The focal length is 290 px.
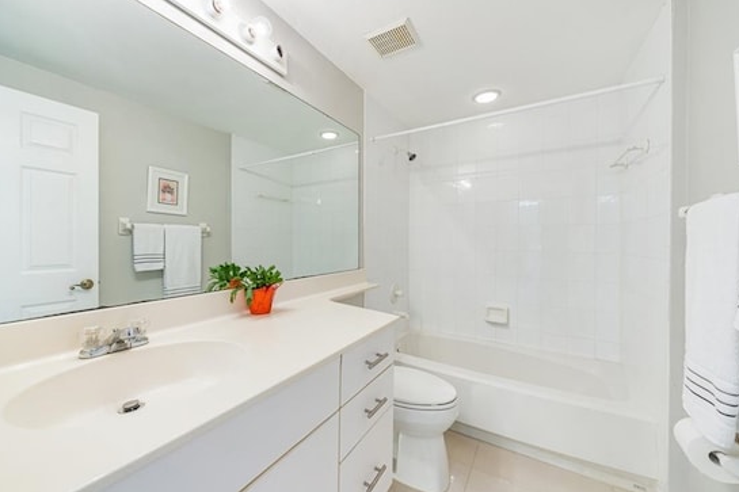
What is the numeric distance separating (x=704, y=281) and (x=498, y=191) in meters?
1.63

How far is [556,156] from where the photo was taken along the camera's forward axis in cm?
223

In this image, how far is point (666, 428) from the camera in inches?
51.9

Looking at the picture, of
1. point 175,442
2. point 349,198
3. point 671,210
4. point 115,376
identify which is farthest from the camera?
point 349,198

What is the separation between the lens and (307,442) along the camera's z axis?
750 mm

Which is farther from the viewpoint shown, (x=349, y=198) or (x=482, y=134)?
(x=482, y=134)

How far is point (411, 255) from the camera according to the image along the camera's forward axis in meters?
2.70

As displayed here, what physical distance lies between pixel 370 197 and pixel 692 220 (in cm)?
148

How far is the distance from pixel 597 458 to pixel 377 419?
113 cm

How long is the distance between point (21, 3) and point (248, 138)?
2.25ft

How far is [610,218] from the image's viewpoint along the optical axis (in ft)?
6.86

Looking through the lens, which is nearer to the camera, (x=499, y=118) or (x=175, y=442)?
(x=175, y=442)

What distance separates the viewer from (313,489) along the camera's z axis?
0.78 metres

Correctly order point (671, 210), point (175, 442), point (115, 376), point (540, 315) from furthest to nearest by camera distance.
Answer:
point (540, 315) > point (671, 210) > point (115, 376) > point (175, 442)

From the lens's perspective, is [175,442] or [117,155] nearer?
[175,442]

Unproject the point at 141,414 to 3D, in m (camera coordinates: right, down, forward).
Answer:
(-0.40, 0.29, 0.48)

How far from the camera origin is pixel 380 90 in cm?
198

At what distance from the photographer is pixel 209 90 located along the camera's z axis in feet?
3.46

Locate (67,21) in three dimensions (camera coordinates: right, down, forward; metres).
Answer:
(-0.83, -0.62, 0.72)

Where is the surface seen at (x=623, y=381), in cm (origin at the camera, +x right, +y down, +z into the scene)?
(149, 80, 191)

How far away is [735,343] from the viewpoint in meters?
0.76

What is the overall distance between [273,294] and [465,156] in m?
2.00

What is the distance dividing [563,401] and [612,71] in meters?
1.88
